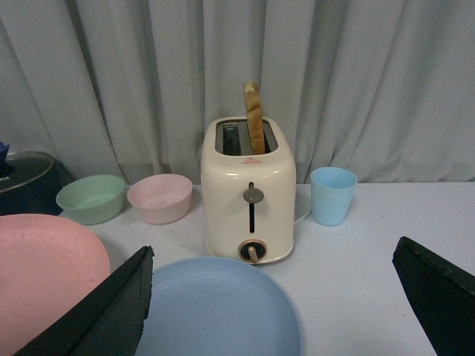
The light blue cup at 333,194 sits 46.8 cm from the camera.
The arm brings its fingertips to the blue plate at 223,312 by translating the gripper 2.6 cm to the left, 25.4 cm down and 15.9 cm forward.
Aligning the TCP with the light blue cup at 333,194 requires a shift to the right.
